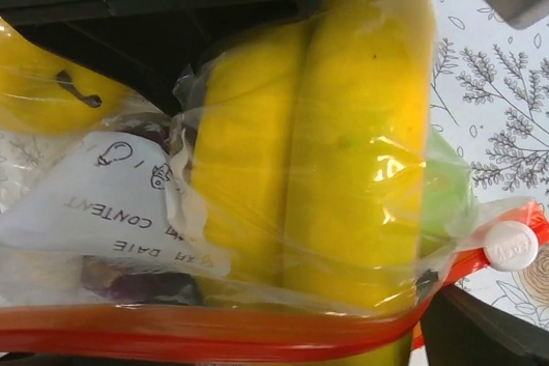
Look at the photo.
From the end effector fingertips to the zip-top bag at [107, 219] it is 7.1 cm.
